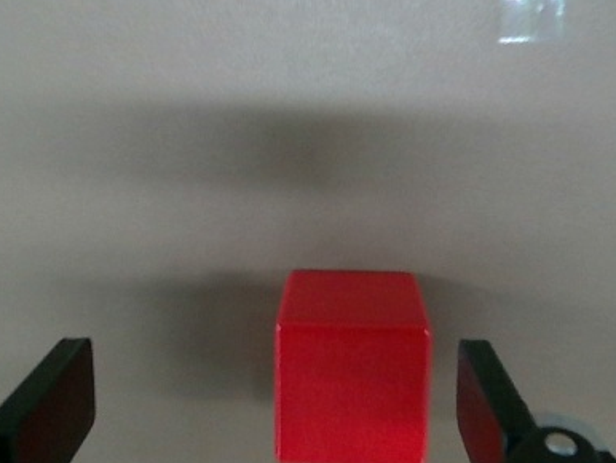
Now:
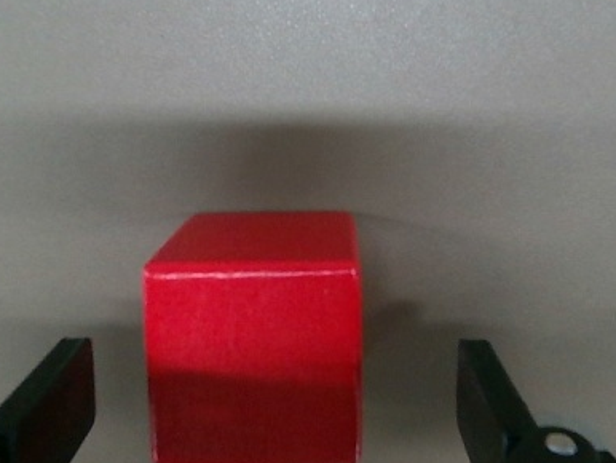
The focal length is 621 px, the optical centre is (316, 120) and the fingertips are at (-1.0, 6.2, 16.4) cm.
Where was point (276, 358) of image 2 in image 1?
[370, 390]
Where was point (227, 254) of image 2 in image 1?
[334, 310]
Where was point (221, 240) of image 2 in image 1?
[324, 299]
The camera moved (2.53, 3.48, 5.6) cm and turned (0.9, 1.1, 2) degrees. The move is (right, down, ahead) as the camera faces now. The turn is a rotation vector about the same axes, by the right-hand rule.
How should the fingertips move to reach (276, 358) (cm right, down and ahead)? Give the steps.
Same point in image 1: (370, 390)
Lens distortion: small
Without the rotation = (370, 390) rotated by (-0.9, -1.1, -2) degrees = (368, 399)
Disparity in x = 368 - 276 = 92 px
Pixels from centre = 368 - 316 = 52 px
Depth = (focal length * move right - pixels from centre * move ahead) / disparity = (621 * 2.53 - 52 * 5.6) / 92 = (1571.13 - 291.2) / 92 = 1279.93 / 92 = 13.9 cm
Right of the camera = (x - centre x) * depth / focal length = (276 - 316) * 13.9 / 621 = -0.9 cm
Down from the camera = (y - centre y) * depth / focal length = (358 - 120) * 13.9 / 621 = 5.3 cm
From the fingertips = (right, down, depth) - fingertips = (-0.9, 5.3, 13.9) - (-1.0, 6.2, 16.4) = (0.1, -0.9, -2.5) cm
Would closing now pinch that exact spot? maybe
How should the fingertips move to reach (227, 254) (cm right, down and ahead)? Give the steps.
Same point in image 1: (334, 310)
Lens distortion: small
Without the rotation = (334, 310) rotated by (-0.9, -1.1, -2) degrees = (329, 320)
Disparity in x = 329 - 227 = 102 px
Pixels from centre = 329 - 316 = 13 px
Depth = (focal length * move right - pixels from centre * move ahead) / disparity = (621 * 2.53 - 13 * 5.6) / 102 = (1571.13 - 72.8) / 102 = 1498.33 / 102 = 14.7 cm
Right of the camera = (x - centre x) * depth / focal length = (227 - 316) * 14.7 / 621 = -2.1 cm
Down from the camera = (y - centre y) * depth / focal length = (254 - 120) * 14.7 / 621 = 3.2 cm
From the fingertips = (right, down, depth) - fingertips = (-2.1, 3.2, 14.7) - (-1.0, 6.2, 16.4) = (-1.1, -3.0, -1.7) cm
Would closing now pinch that exact spot? no
